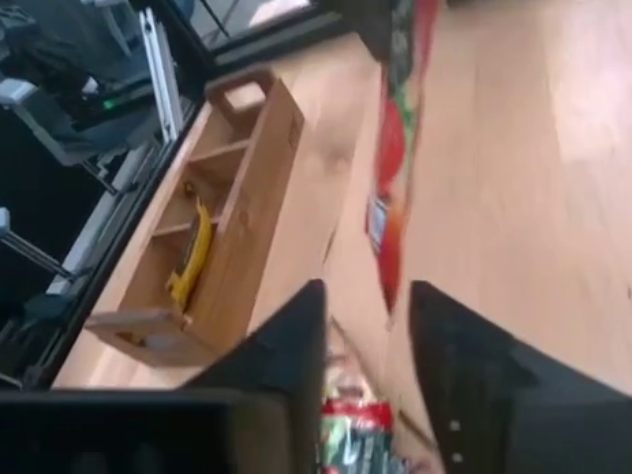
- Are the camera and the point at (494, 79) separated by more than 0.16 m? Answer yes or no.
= yes
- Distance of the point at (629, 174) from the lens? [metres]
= 0.233
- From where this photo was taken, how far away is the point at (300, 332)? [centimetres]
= 8.0
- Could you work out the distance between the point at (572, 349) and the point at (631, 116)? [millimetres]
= 150
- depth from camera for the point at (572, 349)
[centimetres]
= 19.6
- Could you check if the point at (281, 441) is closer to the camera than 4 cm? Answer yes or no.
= no
